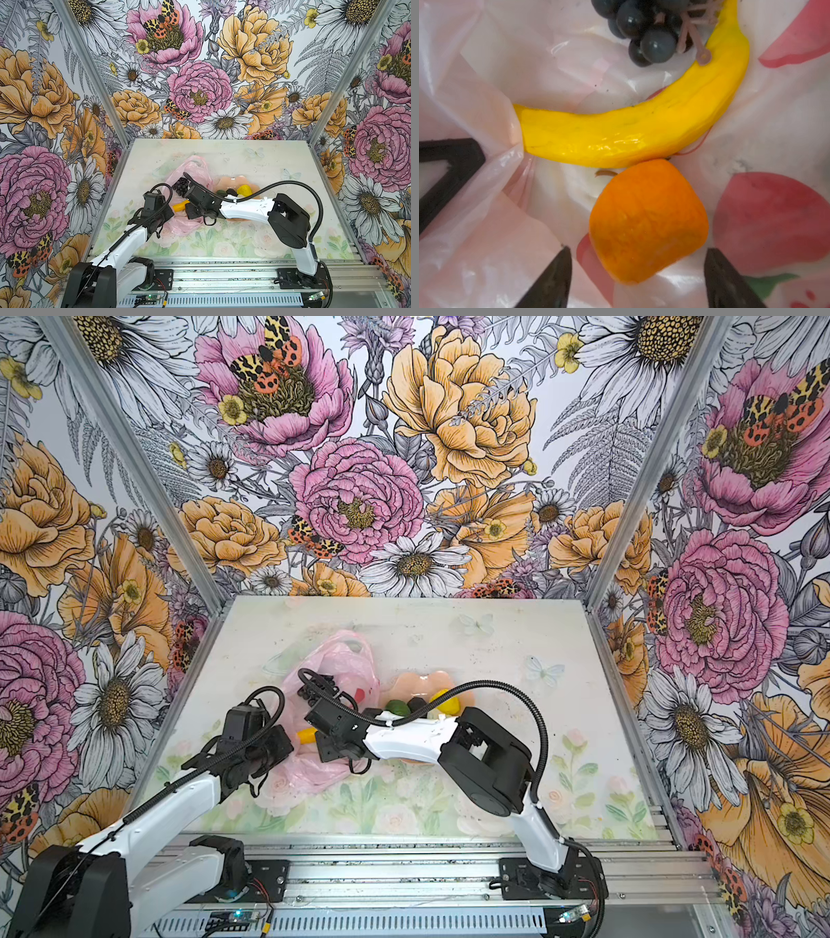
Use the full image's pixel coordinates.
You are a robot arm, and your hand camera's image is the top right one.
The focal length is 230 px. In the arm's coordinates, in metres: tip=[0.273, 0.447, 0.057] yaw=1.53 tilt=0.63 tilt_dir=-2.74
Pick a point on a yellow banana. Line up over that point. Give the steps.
Yellow banana: pixel (637, 133)
Spot straight below the gripper: (636, 261)
Error right in the image ≈ -0.003 m
Error up in the image ≈ 0.051 m
Image right, in the arm's axes = (cos(yaw), sin(yaw)) = (cos(1.53), sin(1.53)) = (0.041, 0.999)
Image up, in the arm's axes = (-sin(yaw), cos(yaw)) = (-0.999, 0.041)
Move = error right * image right + error up * image up = -0.003 * (0.041, 0.999) + 0.051 * (-0.999, 0.041) = (-0.051, -0.001) m
Target = tip + move = (0.273, 0.447) + (-0.051, -0.001) = (0.222, 0.446) m
Length of the move = sqrt((-0.051)^2 + (-0.001)^2) = 0.051 m
Lined up before moving (within 0.02 m)? 0.051 >= 0.02, so no
